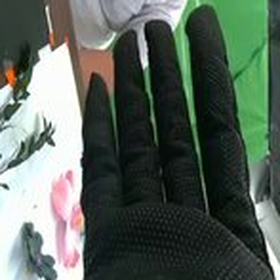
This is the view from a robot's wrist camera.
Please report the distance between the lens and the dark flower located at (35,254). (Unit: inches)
~9 in.
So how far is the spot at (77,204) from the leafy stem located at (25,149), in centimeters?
~10 cm.
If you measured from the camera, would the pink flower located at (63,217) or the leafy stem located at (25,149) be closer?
The leafy stem.
